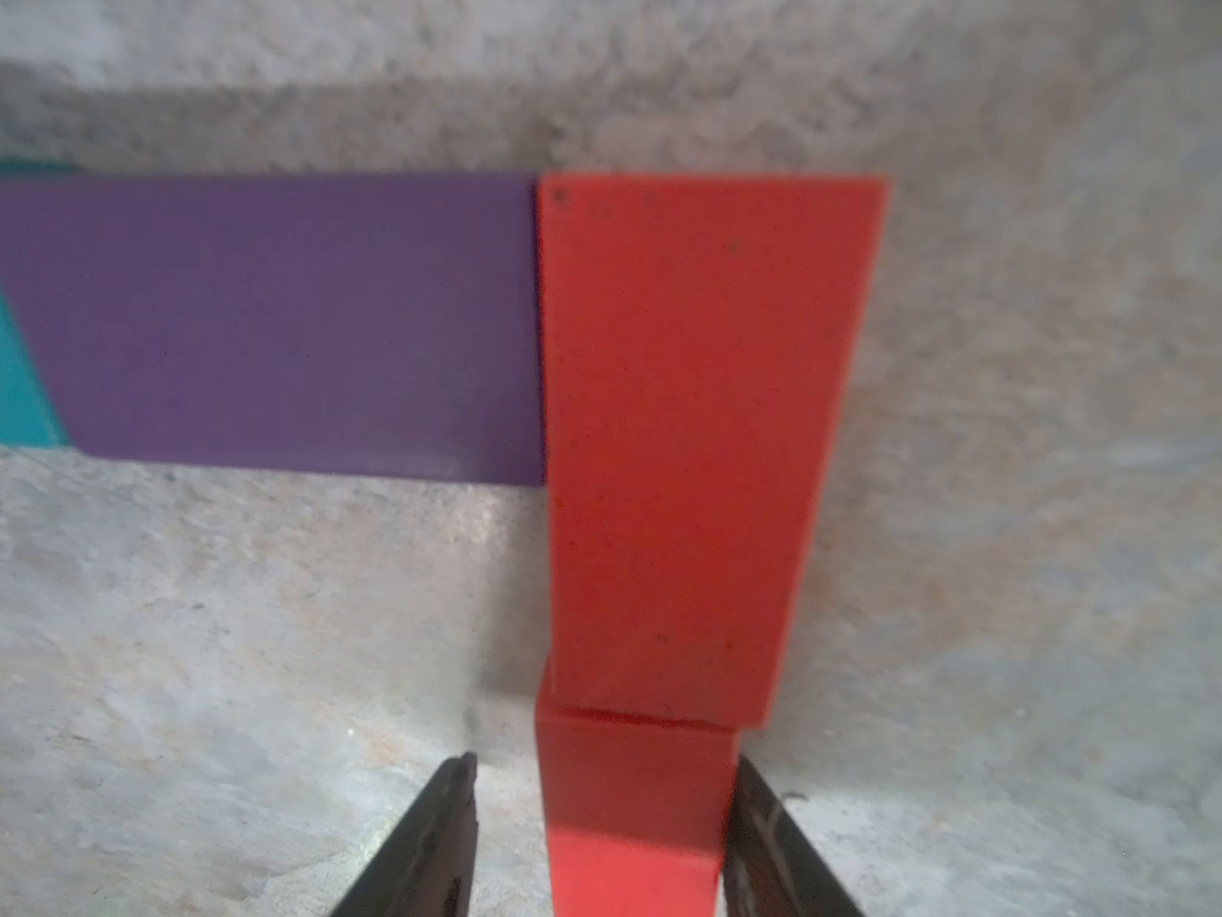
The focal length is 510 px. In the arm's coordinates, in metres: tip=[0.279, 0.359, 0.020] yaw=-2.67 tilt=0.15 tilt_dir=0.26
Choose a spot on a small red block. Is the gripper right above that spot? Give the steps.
Small red block: pixel (636, 786)
Where the gripper would land: (597, 774)
Error right in the image ≈ 0.007 m
Error up in the image ≈ 0.013 m (measured parallel to the ground, though from here the point appears below the landing spot)
Image right, in the arm's axes = (cos(yaw), sin(yaw)) = (cos(-2.67), sin(-2.67)) = (-0.891, -0.454)
Image up, in the arm's axes = (-sin(yaw), cos(yaw)) = (0.454, -0.891)
Move = error right · image right + error up · image up = 0.007 · (-0.891, -0.454) + 0.013 · (0.454, -0.891) = (0.000, -0.015) m
Target = tip + move = (0.279, 0.359) + (0.000, -0.015) = (0.279, 0.344) m
Length of the move = √(0.000² + (-0.015)²) = 0.015 m
Lined up (within 0.02 m)? 0.015 < 0.02, so yes
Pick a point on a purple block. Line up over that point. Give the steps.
Purple block: pixel (279, 325)
Where the gripper would land: (597, 774)
Error right in the image ≈ -0.032 m
Error up in the image ≈ 0.077 m
Image right, in the arm's axes = (cos(yaw), sin(yaw)) = (cos(-2.67), sin(-2.67)) = (-0.891, -0.454)
Image up, in the arm's axes = (-sin(yaw), cos(yaw)) = (0.454, -0.891)
Move = error right · image right + error up · image up = -0.032 · (-0.891, -0.454) + 0.077 · (0.454, -0.891) = (0.063, -0.054) m
Target = tip + move = (0.279, 0.359) + (0.063, -0.054) = (0.342, 0.305) m
Length of the move = √(0.063² + (-0.054)²) = 0.083 m
Lined up to begin with (within 0.02 m)? 0.083 ≥ 0.02, so no
